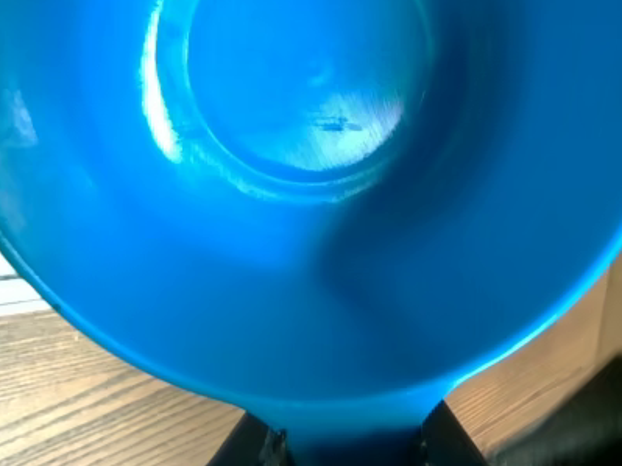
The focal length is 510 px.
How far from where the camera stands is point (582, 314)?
2.586 ft

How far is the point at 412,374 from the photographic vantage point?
0.234 ft

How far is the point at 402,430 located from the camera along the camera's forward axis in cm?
7.3

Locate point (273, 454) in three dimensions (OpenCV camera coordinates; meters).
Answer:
(-0.005, 0.029, 0.068)

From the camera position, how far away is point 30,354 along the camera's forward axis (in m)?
0.319

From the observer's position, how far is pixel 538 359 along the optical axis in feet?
2.370

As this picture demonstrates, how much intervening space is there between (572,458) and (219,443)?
1.022ft

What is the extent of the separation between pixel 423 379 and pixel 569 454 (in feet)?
0.417

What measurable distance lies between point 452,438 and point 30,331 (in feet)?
1.022

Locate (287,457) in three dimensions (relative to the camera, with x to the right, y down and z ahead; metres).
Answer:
(-0.003, 0.033, 0.075)

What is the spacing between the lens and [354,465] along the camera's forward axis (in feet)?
0.249

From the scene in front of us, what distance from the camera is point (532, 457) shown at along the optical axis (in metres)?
0.157

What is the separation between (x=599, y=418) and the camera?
0.526 feet

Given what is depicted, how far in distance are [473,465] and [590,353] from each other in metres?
0.926

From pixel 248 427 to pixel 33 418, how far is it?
0.313 meters

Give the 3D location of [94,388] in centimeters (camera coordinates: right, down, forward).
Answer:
(-14.0, 10.2, 34.6)

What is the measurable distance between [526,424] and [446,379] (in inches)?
30.63

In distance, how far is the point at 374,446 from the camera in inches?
2.91
